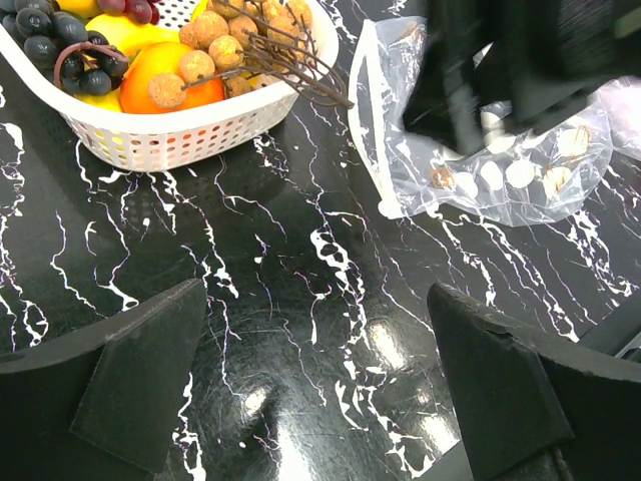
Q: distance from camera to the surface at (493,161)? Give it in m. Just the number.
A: 0.386
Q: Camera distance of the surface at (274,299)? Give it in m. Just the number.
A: 0.303
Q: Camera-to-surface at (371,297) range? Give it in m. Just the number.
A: 0.330
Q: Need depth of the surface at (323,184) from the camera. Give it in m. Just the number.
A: 0.367
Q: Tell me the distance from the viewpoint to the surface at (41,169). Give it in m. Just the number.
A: 0.292
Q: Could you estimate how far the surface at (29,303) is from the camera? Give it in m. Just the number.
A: 0.251
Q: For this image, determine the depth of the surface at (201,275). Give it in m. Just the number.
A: 0.295
